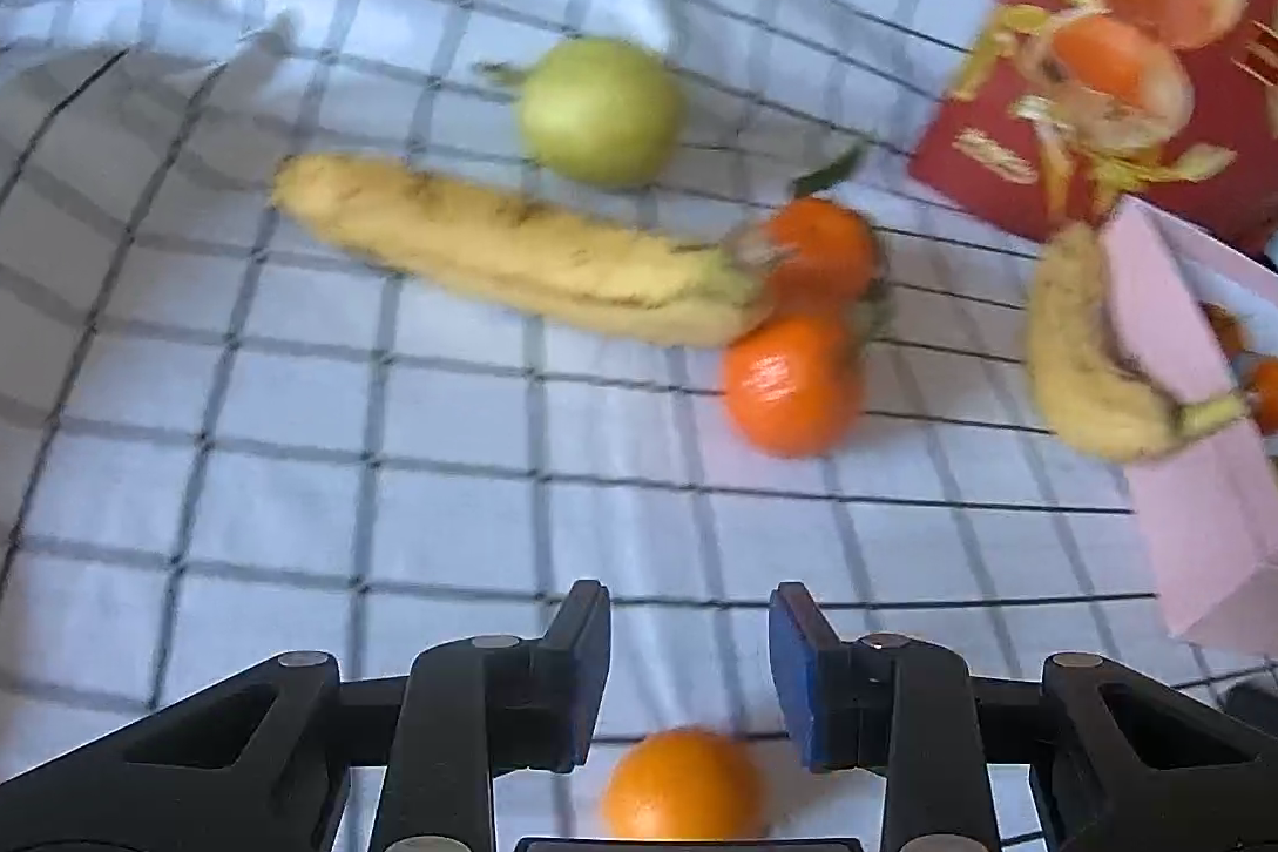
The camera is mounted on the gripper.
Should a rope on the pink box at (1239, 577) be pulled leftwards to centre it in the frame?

yes

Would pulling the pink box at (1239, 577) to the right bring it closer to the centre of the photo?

no

